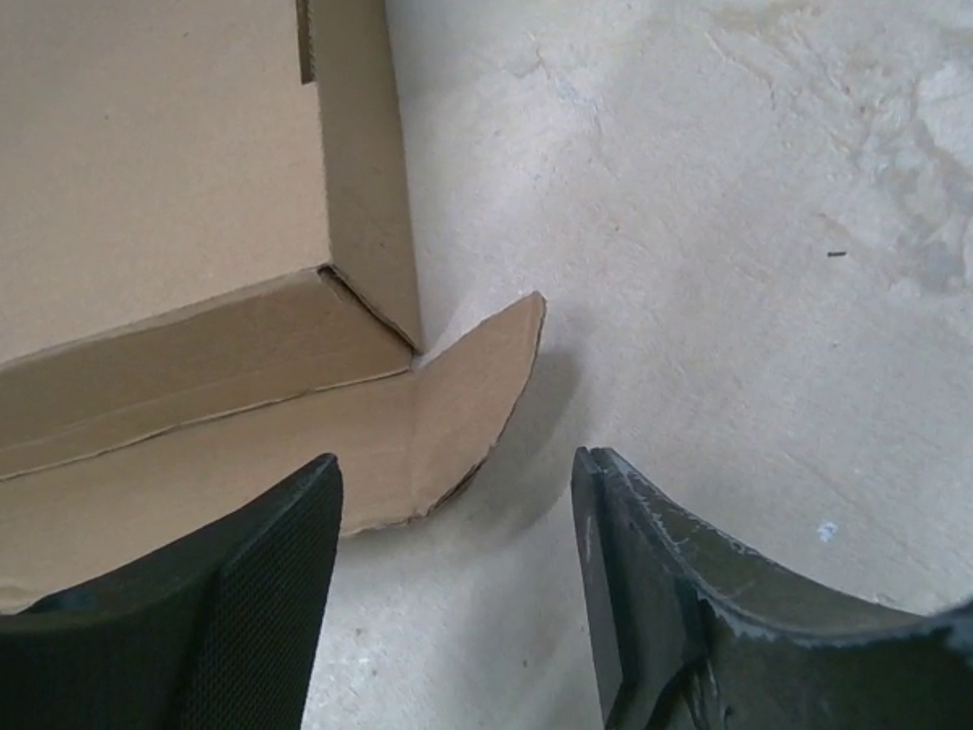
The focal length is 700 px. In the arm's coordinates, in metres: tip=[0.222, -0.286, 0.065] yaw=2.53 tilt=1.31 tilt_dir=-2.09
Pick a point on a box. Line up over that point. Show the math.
Box: pixel (114, 275)
Where the gripper would land: (529, 513)
Gap right in the picture ≈ -0.093 m
Gap up in the picture ≈ 0.053 m
Picture right, in the arm's axes = (cos(yaw), sin(yaw)) = (cos(2.53), sin(2.53)) = (-0.819, 0.574)
Picture up, in the arm's axes = (-sin(yaw), cos(yaw)) = (-0.574, -0.819)
Move = gap right * picture right + gap up * picture up = -0.093 * (-0.819, 0.574) + 0.053 * (-0.574, -0.819) = (0.046, -0.097) m
Target = tip + move = (0.222, -0.286) + (0.046, -0.097) = (0.268, -0.383) m
Distance to move = sqrt(0.046^2 + (-0.097)^2) = 0.107 m
Already lined up (within 0.02 m)? 0.107 >= 0.02, so no
